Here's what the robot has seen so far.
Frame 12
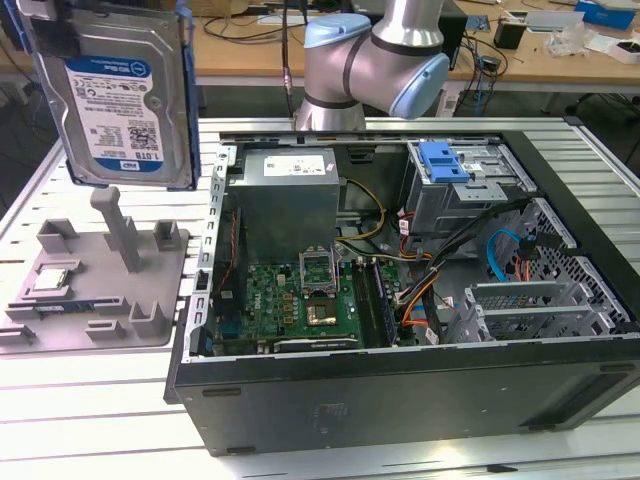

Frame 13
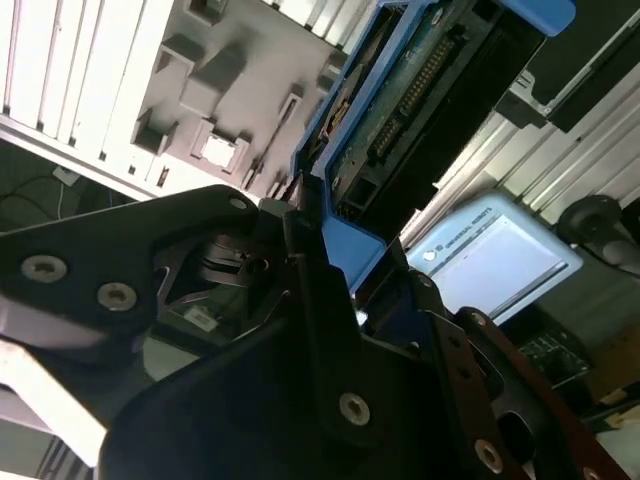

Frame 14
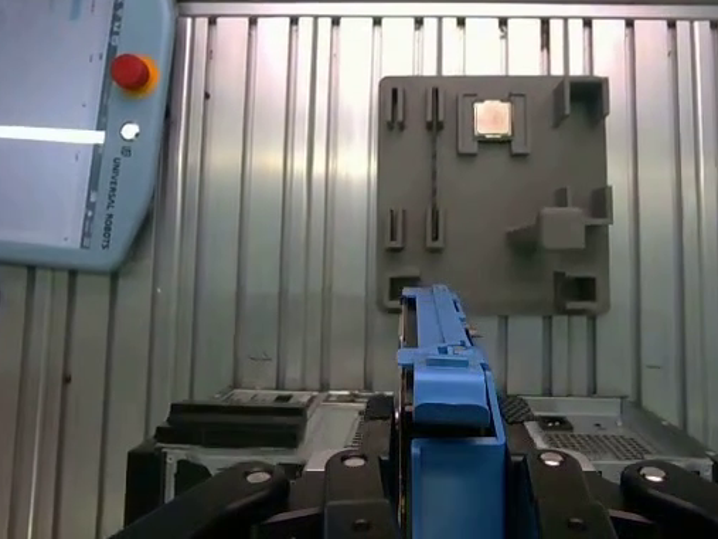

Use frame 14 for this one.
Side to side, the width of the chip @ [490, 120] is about 32 millimeters.
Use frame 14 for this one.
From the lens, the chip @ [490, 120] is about 503 millimeters away.
